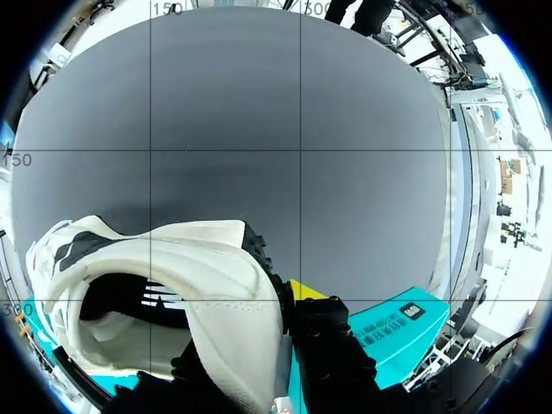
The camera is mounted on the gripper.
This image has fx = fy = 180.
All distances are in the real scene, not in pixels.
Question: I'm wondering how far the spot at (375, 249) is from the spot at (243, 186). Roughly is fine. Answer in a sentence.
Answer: The actual distance between the spot at (243, 186) and the spot at (375, 249) is close to 26 cm.

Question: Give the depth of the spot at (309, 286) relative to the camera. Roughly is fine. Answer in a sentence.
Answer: From the viewpoint of this photo, the spot at (309, 286) is 28 cm away.

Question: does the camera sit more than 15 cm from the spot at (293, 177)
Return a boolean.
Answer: true

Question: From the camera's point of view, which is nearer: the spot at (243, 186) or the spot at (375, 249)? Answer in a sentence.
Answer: Between the spot at (243, 186) and the spot at (375, 249), the one more in the foreground is the spot at (243, 186).

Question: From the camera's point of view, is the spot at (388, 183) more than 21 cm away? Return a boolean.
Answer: true

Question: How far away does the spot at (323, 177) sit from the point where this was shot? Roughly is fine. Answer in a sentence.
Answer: Seen from the camera, the spot at (323, 177) lies at a depth of 26 cm.

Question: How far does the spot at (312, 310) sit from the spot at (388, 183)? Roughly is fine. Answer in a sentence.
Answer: The real-world distance between the spot at (388, 183) and the spot at (312, 310) is approximately 31 cm.

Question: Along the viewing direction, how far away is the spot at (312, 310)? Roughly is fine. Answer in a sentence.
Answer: Along the camera's viewing axis, the spot at (312, 310) is 8 cm out.

